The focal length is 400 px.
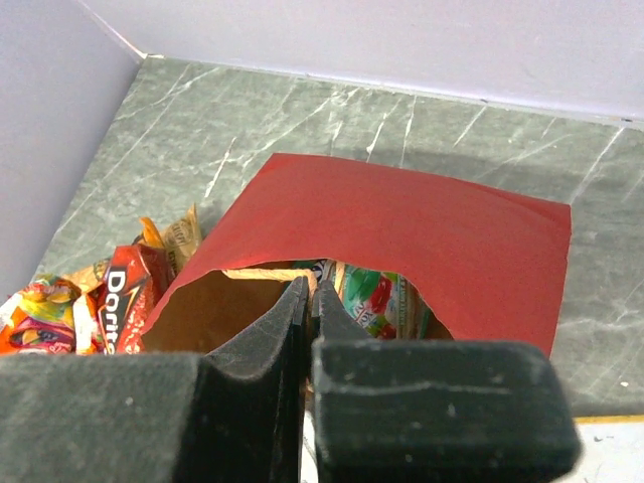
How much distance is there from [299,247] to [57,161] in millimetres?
652

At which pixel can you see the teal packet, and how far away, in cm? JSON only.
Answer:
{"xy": [367, 297], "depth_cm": 42.4}

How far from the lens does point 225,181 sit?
598mm

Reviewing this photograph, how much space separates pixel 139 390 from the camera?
0.109ft

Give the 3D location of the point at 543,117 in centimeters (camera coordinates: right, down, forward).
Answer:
(25.7, -14.5, 46.9)

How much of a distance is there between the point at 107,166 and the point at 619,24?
29.11 inches

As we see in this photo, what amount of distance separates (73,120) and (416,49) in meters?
0.603

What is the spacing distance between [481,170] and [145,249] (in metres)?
0.413

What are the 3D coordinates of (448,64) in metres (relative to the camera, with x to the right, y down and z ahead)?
(0.144, -0.211, 0.477)

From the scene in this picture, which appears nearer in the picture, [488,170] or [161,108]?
[488,170]

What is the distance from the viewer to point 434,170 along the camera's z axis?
0.496 meters

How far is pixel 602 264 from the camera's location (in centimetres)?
40.8

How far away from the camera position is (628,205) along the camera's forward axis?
1.362 ft

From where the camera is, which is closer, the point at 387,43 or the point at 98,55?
the point at 387,43

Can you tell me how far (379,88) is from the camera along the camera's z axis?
0.555 metres

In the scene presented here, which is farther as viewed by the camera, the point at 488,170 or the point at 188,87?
the point at 188,87

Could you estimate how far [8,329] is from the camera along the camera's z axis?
46.1 cm

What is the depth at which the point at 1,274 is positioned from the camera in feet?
2.174
